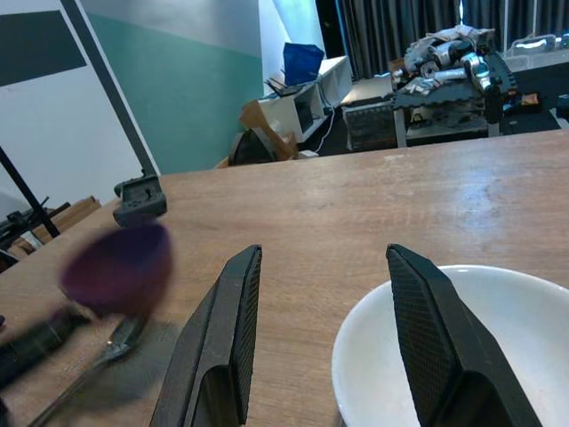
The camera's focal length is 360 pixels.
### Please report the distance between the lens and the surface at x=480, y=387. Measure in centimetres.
~6.4 centimetres

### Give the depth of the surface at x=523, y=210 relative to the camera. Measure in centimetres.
~35.6 centimetres

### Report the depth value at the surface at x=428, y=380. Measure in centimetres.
~7.8 centimetres

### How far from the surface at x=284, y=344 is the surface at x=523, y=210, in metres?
~0.272 metres

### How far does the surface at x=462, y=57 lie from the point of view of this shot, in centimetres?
~163.2 centimetres

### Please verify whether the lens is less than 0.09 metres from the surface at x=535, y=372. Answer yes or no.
No

